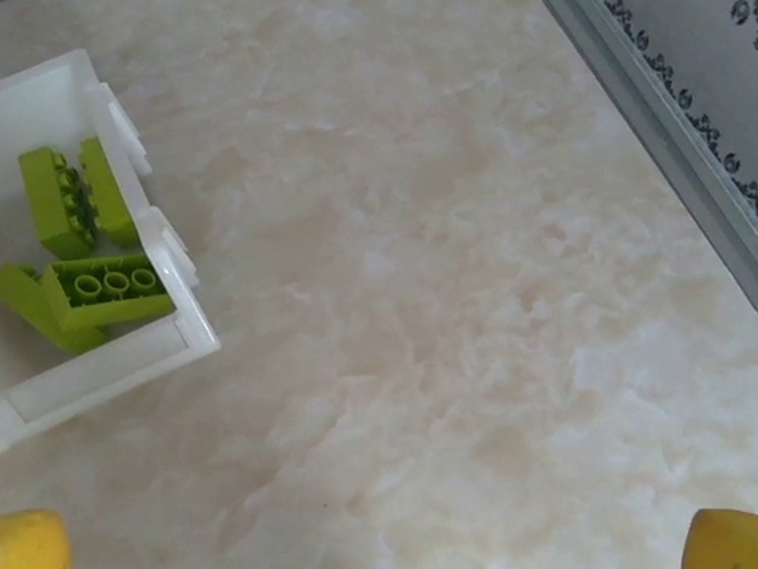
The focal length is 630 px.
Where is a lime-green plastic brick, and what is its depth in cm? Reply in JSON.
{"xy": [110, 290], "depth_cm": 33.6}
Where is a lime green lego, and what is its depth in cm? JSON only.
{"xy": [15, 283], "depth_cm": 34.6}
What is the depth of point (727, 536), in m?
0.08
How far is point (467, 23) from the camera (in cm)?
44.1
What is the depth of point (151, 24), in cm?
45.9
